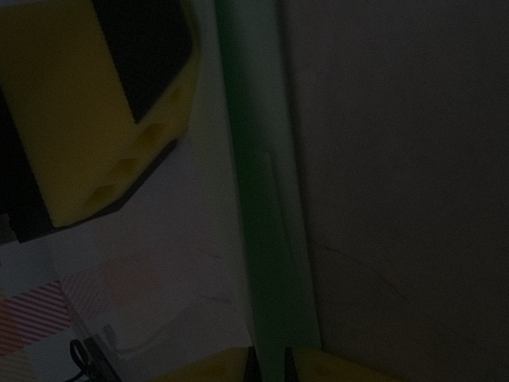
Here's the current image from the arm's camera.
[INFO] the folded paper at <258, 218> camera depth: 9.2 cm
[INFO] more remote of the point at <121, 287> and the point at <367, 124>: The point at <121, 287>
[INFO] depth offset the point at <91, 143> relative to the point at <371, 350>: 2.0 cm
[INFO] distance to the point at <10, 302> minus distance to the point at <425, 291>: 58.9 cm
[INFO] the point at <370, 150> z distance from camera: 6.5 cm
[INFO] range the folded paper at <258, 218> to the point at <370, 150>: 3.5 cm
